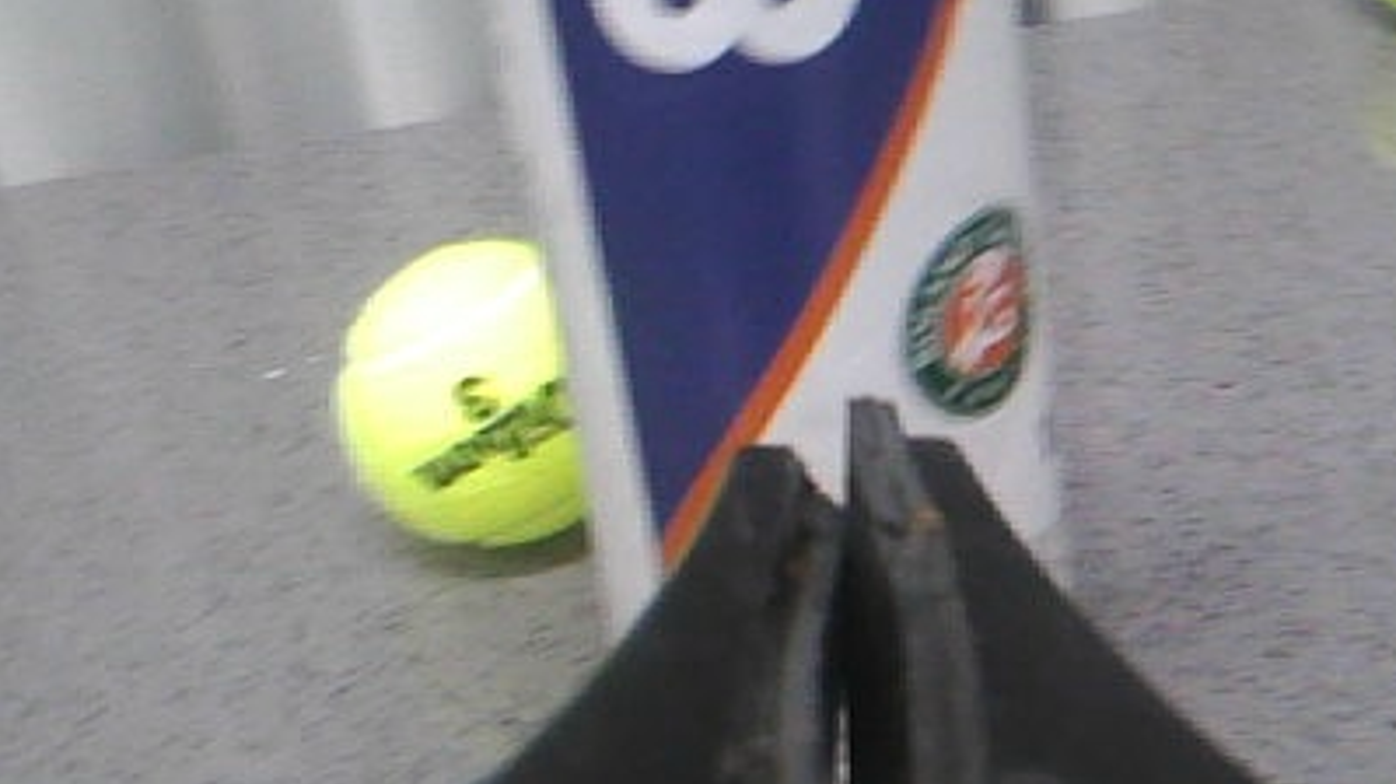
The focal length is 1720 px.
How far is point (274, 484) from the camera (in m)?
0.415
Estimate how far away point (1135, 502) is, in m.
0.375
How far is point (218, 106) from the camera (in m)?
0.643
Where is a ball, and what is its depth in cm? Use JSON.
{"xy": [456, 425], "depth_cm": 35.0}
